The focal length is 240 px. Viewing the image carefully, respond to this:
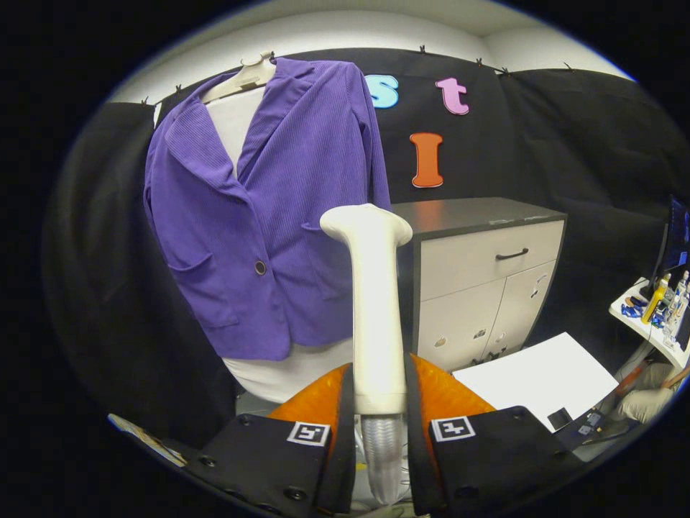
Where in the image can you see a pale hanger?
[242, 78]

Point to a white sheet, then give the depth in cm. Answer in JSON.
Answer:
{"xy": [537, 378], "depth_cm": 48.6}

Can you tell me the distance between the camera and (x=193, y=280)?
0.364 m

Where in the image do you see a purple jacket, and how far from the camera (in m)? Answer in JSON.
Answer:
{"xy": [271, 208], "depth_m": 0.359}

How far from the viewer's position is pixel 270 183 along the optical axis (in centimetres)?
35.1

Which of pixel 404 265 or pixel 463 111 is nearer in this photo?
pixel 404 265

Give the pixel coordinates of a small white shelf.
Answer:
(673, 352)

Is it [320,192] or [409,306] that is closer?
[320,192]

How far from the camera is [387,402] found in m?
0.093

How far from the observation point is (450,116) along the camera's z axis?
96.8cm

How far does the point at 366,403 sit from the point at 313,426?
0.129 feet

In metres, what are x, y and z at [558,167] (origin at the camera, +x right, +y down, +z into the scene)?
(1.168, -0.636, 0.810)

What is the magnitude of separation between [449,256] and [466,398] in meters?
0.413

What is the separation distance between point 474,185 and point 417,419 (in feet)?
4.568

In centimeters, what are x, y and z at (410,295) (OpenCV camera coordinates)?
(14.1, 9.0, 48.8)

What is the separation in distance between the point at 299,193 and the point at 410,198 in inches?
35.95

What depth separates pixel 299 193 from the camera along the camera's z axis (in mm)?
363

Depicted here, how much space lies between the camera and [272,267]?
0.378 meters

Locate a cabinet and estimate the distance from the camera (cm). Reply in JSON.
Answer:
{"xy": [483, 280], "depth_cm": 50.0}

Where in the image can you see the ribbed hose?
(382, 453)

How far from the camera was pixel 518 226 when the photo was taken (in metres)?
0.449

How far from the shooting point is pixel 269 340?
401mm
